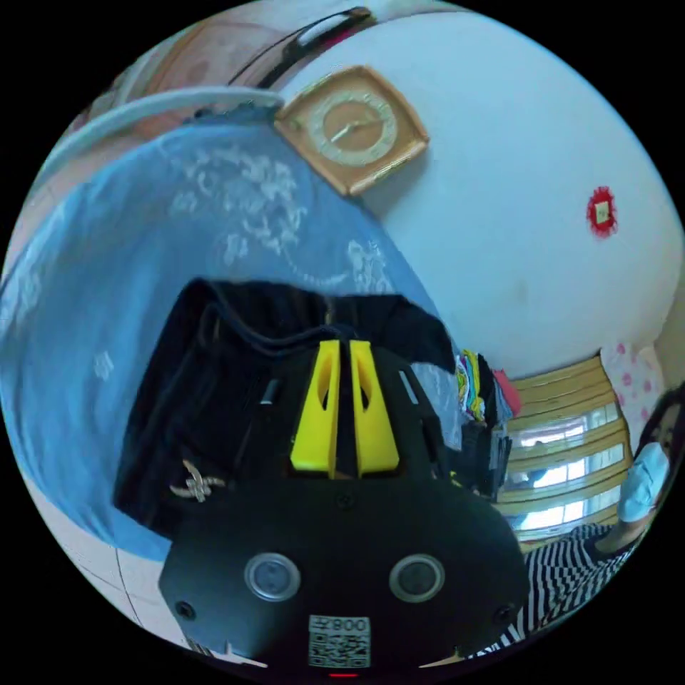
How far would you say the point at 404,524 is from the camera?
0.133 ft

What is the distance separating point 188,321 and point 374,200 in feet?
2.721

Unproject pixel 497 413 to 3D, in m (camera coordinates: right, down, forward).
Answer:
(1.131, 0.477, 1.185)

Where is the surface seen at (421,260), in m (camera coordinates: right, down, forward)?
(0.382, -0.438, 0.904)

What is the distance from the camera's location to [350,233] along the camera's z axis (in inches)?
22.32

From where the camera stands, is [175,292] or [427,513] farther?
[175,292]

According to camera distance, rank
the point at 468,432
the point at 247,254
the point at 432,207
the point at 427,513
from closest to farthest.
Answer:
1. the point at 427,513
2. the point at 247,254
3. the point at 432,207
4. the point at 468,432

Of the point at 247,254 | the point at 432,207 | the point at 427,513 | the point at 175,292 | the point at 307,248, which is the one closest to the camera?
the point at 427,513

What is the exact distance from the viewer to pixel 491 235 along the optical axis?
0.681 m

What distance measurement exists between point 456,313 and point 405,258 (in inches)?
19.82

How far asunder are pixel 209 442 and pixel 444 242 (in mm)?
1051

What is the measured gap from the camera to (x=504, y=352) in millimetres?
1297

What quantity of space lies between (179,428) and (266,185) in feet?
1.617

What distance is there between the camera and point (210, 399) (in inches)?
8.39

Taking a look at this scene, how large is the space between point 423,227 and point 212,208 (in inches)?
32.38

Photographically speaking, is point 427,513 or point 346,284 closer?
point 427,513

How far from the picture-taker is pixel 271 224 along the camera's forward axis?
345 mm

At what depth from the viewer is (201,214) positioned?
0.759 feet

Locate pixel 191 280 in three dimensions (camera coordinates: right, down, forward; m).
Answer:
(-0.209, -0.094, 0.217)

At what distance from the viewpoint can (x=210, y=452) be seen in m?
0.183

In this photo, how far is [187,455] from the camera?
161 mm

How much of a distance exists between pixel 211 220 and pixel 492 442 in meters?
1.638

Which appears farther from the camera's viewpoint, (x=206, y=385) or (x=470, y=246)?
(x=470, y=246)
